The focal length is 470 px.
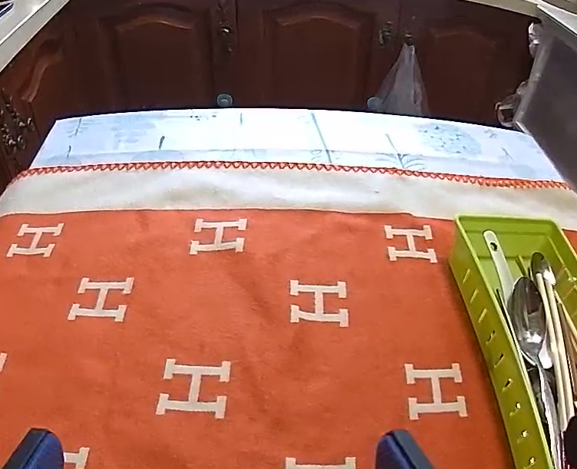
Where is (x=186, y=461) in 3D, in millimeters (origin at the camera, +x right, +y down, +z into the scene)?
(-62, 142, 267)

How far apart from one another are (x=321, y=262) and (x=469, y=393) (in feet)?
0.532

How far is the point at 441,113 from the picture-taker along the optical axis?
116.5 cm

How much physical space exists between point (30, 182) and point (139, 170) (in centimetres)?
12.4

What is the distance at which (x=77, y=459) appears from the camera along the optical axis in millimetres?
257

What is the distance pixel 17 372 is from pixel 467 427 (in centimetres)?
33.3

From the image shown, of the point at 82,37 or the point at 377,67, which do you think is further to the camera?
the point at 377,67

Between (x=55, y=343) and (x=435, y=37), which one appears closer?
(x=55, y=343)

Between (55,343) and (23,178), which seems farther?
(23,178)

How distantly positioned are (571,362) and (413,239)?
0.596ft

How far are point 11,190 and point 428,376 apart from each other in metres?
0.448

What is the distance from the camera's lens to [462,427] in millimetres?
298

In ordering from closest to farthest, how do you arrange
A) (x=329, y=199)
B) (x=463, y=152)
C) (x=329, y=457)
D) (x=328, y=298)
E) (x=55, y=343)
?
1. (x=329, y=457)
2. (x=55, y=343)
3. (x=328, y=298)
4. (x=329, y=199)
5. (x=463, y=152)

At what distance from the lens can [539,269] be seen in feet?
1.286

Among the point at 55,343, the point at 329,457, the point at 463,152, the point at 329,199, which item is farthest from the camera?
the point at 463,152

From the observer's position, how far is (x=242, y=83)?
106.3 centimetres

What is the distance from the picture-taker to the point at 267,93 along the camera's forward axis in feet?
3.575

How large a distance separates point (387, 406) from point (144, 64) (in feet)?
3.085

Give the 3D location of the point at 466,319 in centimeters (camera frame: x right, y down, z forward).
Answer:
(14.9, 6.6, 36.8)

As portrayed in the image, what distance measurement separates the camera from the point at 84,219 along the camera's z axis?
0.421 metres

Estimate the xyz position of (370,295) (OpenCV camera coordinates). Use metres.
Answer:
(0.067, 0.048, 0.378)

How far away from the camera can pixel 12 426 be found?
266 millimetres

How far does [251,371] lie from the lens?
1.047 feet
